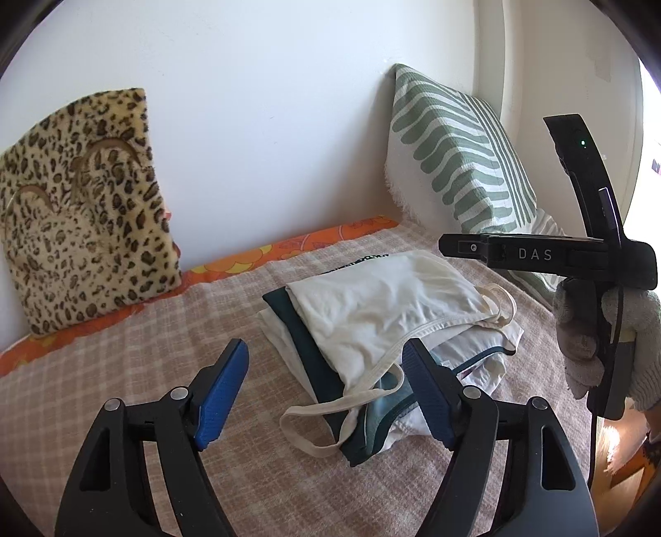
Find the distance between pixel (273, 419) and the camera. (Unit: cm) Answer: 18.7 cm
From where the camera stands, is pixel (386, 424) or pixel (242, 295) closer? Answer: pixel (386, 424)
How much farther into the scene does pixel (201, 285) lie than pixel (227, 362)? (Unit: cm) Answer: 24.2 cm
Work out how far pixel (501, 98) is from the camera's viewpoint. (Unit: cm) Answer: 59.3 cm
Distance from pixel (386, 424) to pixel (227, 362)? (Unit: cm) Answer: 12.1 cm
